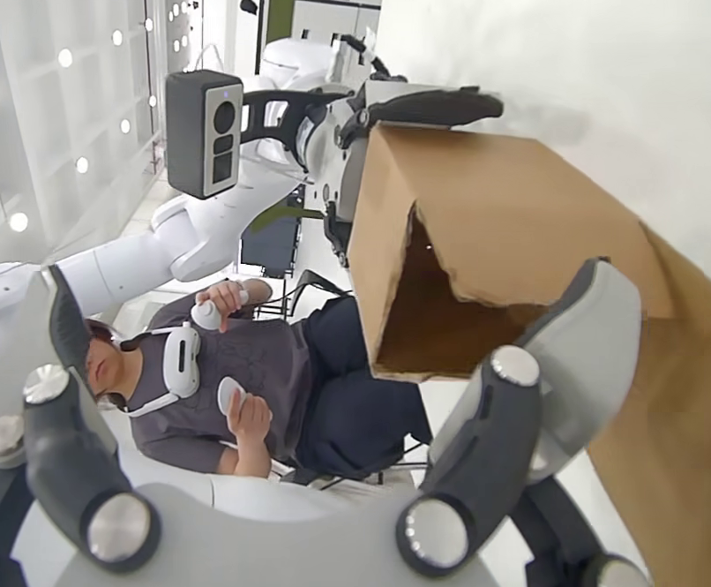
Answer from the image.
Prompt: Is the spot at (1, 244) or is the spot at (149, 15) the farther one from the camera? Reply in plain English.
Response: The spot at (149, 15) is further.

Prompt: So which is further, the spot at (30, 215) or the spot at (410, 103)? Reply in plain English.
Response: It would be the spot at (30, 215).

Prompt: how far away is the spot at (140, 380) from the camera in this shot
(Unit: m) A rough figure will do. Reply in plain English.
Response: That's 1.0 m.

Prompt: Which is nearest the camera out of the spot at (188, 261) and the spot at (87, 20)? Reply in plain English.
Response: The nearer one is the spot at (188, 261).

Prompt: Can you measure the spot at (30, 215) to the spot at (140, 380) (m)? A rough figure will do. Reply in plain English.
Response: About 5.5 m apart.

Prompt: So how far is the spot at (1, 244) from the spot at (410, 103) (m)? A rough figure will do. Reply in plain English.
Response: Somewhere around 6.1 m.

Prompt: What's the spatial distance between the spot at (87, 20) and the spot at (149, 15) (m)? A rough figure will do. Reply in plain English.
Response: Best guess: 1.4 m.

